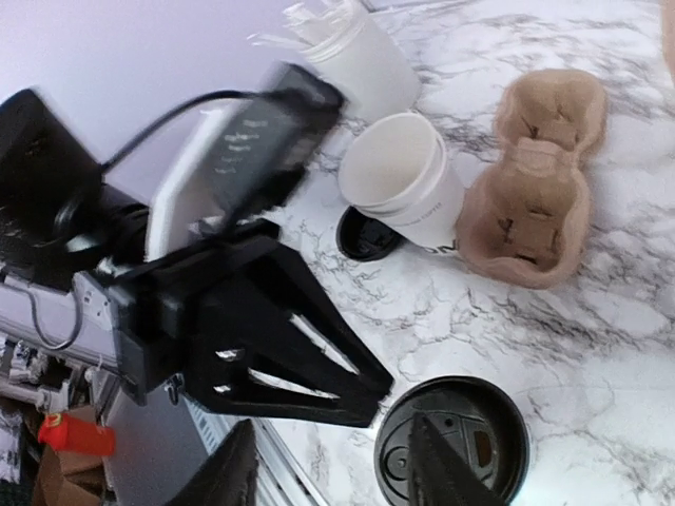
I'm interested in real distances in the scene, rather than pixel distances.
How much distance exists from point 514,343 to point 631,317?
0.328ft

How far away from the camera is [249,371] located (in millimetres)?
160

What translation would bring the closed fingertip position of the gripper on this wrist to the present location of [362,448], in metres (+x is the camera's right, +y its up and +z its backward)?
(0.031, -0.137, -0.217)

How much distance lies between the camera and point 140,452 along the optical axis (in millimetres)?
572

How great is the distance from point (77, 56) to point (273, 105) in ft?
2.09

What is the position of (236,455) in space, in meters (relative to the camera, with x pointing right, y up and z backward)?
(-0.022, -0.050, -0.077)

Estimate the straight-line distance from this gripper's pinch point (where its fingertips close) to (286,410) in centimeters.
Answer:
5.1

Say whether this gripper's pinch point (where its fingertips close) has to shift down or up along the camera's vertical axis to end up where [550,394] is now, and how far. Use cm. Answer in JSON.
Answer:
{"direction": "down", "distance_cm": 5.8}

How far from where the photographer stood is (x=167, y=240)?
141mm

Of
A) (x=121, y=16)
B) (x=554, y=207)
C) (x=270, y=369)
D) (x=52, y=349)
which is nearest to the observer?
(x=270, y=369)

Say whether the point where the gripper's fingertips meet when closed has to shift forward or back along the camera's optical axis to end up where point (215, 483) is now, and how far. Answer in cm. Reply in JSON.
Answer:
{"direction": "back", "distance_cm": 3.2}

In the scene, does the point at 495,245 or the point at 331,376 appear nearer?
the point at 331,376

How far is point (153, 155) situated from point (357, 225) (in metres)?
0.45

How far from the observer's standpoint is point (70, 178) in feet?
0.45

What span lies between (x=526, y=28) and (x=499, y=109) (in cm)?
21.9

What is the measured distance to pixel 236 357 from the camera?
143mm

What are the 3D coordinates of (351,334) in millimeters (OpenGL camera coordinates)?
(9, -35, -148)

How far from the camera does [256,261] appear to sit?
15.2 centimetres

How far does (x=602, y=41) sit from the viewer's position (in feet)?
0.97

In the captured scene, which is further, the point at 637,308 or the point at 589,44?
the point at 589,44

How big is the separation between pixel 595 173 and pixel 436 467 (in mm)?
315

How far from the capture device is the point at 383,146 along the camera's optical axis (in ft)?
0.95

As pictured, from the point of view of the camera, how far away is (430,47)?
0.50 m

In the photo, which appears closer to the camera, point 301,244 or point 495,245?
point 495,245

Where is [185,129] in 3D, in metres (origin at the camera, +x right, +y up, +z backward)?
(-0.280, 0.236, -0.647)

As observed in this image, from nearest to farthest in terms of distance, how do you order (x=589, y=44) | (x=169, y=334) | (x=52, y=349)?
(x=169, y=334) < (x=589, y=44) < (x=52, y=349)

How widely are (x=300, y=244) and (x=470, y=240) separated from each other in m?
0.27
